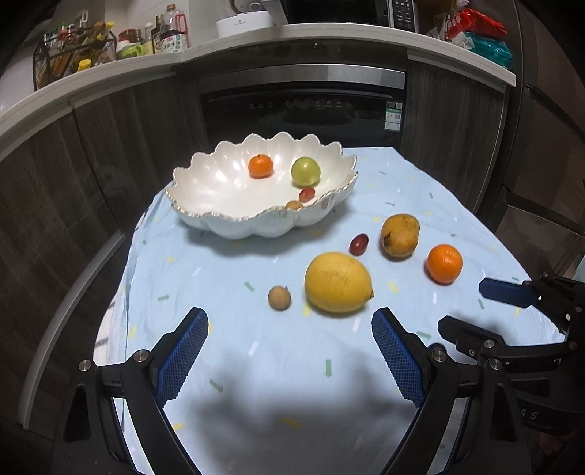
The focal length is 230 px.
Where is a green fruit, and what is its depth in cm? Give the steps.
Pixel: (305, 172)
Opposite edges: (291, 171), (320, 171)
Span in pixels = 320 − 291 = 29 px
Real span ≈ 4.6 cm
Distance = focal length × real span ÷ span in pixels = 230 × 4.6 ÷ 29 = 36.5 cm
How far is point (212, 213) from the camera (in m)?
0.21
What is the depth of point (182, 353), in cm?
7.8
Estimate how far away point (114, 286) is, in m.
0.42
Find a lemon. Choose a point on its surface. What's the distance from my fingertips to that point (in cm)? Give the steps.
Where the fingertips would meet: at (289, 306), depth ≈ 13.1 cm
Lemon: at (338, 282), depth ≈ 17.6 cm
Forward = object depth − fingertip depth = 17.6 − 13.1 = 4.5 cm
Right of the fingertips ≈ 3.9 cm
Down from the fingertips ≈ -0.7 cm
Distance = √(forward² + right² + down²) = √(4.5² + 3.9² + (-0.7)²) = 6.0 cm
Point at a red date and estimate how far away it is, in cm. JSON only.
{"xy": [358, 244], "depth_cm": 25.2}
